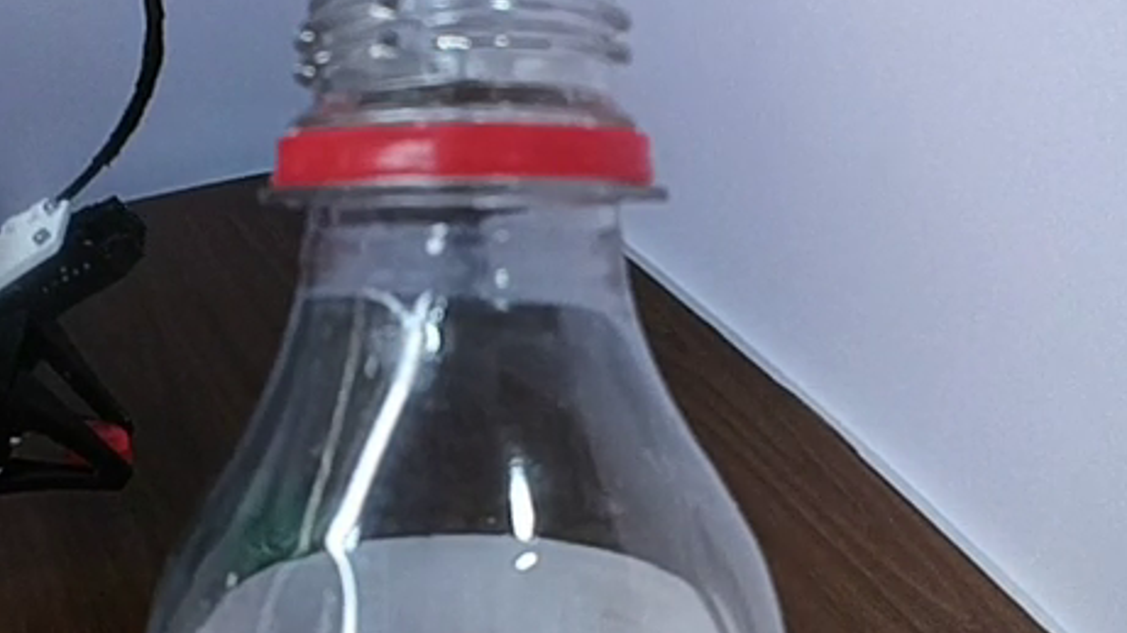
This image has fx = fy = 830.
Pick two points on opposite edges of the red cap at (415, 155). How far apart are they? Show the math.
Physical size: about 2.8 cm
Endpoints: (279, 157), (648, 154)
Apparent size = sqrt((648 - 279)^2 + (157 - 154)^2) = 369 px
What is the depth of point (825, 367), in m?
0.612
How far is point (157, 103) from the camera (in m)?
0.701
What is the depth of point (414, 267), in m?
0.061
